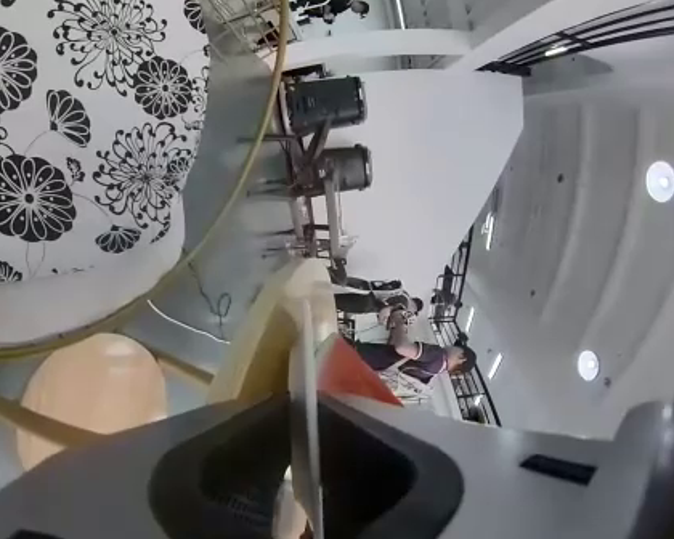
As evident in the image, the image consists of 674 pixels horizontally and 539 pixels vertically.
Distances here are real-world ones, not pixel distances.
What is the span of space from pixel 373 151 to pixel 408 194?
0.819 metres

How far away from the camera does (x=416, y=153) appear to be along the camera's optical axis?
3218mm

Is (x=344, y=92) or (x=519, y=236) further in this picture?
(x=519, y=236)

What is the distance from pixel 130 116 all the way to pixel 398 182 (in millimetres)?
3573

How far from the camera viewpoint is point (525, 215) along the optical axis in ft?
15.985

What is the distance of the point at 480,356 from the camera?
5961 millimetres

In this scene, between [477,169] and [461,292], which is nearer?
[477,169]

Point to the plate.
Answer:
(305, 395)

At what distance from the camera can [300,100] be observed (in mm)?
2463

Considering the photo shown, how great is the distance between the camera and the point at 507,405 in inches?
177.06

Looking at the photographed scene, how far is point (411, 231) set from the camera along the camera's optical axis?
12.459 ft

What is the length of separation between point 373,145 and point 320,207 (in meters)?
1.176

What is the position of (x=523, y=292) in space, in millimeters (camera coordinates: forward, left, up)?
(5089, -4398, -525)

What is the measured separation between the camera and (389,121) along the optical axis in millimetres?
3017

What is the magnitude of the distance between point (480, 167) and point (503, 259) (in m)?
3.179

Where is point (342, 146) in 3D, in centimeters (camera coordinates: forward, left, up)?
(312.6, -10.6, 167.5)

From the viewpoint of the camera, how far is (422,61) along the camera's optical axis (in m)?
2.955

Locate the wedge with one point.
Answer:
(353, 364)

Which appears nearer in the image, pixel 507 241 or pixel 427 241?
pixel 427 241
